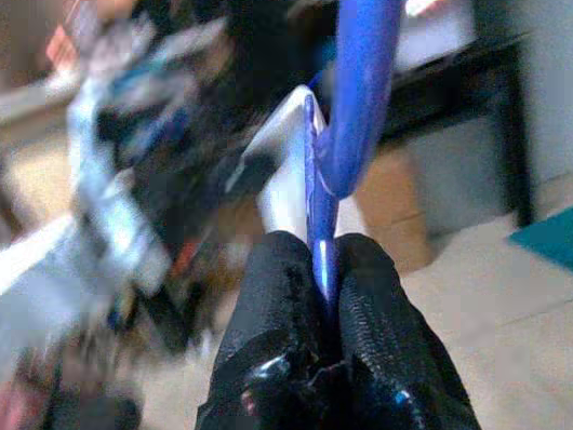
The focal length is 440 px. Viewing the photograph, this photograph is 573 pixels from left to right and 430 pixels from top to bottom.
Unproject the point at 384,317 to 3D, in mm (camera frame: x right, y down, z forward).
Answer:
(15, 16, 66)

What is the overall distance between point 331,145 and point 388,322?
0.028 metres

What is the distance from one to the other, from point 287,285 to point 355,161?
0.074ft

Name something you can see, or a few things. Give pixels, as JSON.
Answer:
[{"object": "blue hanger", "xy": [358, 86]}]

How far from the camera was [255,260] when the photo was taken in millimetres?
80

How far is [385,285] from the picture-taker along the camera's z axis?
0.073m

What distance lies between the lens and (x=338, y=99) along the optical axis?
59 millimetres

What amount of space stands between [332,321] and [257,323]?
13mm

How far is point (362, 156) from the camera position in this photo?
2.61 inches

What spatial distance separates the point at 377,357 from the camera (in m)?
0.062

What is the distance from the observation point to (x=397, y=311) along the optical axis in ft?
0.224

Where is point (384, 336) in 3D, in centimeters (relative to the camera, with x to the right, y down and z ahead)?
(1.4, 1.8, 6.4)

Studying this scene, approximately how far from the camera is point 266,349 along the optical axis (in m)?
0.060

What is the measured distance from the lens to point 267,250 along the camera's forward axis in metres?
0.081

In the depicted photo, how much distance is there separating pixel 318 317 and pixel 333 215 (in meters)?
0.020

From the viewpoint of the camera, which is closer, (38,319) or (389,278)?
(389,278)
